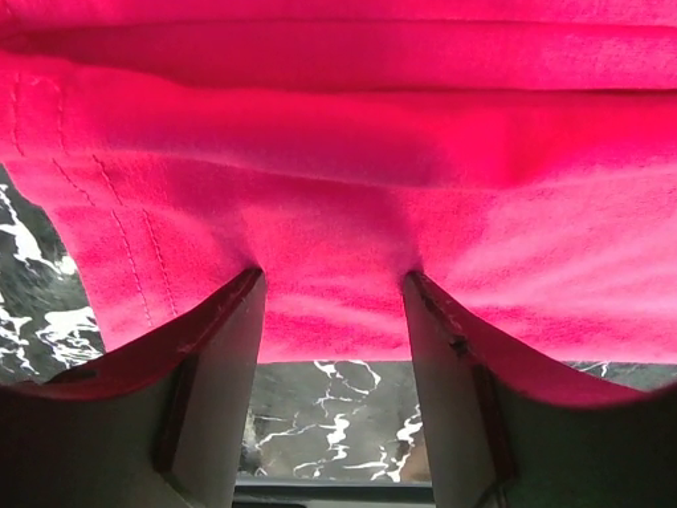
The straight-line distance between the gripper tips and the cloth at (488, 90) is 3 in.
